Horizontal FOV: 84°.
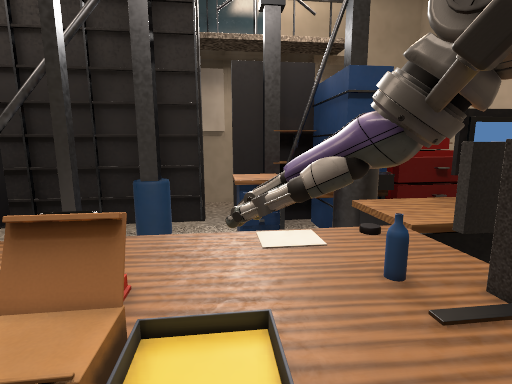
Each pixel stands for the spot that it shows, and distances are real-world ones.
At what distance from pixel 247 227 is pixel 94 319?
113.18 inches

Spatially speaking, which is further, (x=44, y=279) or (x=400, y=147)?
(x=44, y=279)

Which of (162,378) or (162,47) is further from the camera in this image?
(162,47)

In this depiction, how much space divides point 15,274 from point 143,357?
28.2 centimetres

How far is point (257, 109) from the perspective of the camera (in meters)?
4.620

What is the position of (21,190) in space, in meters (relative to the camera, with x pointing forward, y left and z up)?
(4.501, 3.694, 0.024)

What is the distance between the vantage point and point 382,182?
10.483 ft

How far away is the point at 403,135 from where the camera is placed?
196 millimetres

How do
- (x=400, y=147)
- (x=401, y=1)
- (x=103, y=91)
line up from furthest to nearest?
(x=401, y=1) → (x=103, y=91) → (x=400, y=147)

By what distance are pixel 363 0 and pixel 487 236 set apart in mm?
3369

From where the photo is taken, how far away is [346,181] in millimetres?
217

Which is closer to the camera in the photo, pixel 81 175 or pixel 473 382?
pixel 473 382

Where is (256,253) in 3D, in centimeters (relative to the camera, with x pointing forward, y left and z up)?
(114.1, -0.2, -24.6)

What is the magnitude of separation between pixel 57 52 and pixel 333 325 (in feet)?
9.965

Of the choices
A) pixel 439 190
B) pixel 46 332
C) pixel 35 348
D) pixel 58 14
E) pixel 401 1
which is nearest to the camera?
pixel 35 348

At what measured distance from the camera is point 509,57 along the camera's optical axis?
170 millimetres

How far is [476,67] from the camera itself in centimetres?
12.2

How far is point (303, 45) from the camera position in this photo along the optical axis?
570.2 centimetres

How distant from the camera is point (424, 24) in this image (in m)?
6.400

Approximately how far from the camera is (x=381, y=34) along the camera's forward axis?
253.80 inches

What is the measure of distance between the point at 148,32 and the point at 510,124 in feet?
13.003

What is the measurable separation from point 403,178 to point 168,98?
12.054ft

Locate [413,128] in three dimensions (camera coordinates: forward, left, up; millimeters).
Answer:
(190, -105, 42)
